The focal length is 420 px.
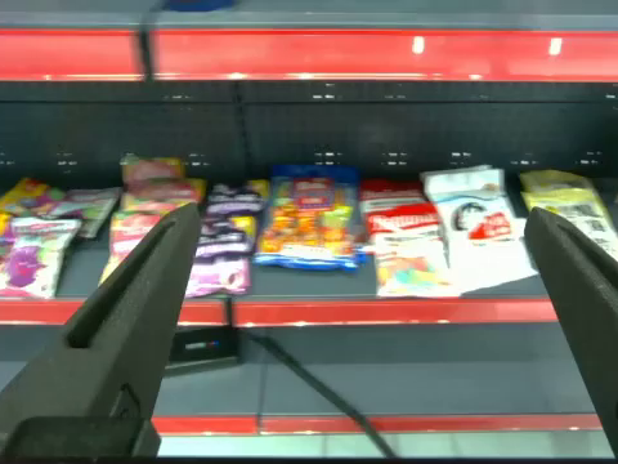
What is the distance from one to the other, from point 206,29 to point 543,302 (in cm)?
60.4

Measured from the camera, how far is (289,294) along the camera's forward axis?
0.661m

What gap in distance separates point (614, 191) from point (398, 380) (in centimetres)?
60.1

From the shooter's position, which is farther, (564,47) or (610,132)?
(610,132)

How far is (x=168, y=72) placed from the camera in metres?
0.372

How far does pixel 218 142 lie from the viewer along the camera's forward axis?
0.801m

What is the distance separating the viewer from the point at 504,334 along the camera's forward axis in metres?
1.024

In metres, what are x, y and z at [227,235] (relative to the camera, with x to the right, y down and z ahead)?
(-0.140, 0.007, 0.733)

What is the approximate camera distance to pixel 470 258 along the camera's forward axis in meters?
0.672

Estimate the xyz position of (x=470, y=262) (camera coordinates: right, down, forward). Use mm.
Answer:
(260, 50, 670)

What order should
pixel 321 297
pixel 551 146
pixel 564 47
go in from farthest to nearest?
pixel 551 146
pixel 321 297
pixel 564 47

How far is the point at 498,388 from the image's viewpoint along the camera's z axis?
943mm

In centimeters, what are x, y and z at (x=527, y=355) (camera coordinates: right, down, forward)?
(52.7, 29.8, 99.2)

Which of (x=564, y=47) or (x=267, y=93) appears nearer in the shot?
(x=564, y=47)

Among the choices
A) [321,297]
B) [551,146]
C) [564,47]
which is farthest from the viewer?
[551,146]

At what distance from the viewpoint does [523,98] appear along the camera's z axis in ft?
2.348

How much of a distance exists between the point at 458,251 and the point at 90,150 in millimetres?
699

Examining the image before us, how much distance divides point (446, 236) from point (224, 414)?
0.610 meters

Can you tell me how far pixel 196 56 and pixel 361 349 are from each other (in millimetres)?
804

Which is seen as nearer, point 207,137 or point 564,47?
point 564,47

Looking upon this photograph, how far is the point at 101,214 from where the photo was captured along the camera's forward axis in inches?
31.04

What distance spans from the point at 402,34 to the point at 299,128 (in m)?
0.434

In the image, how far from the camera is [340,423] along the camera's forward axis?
92.4cm
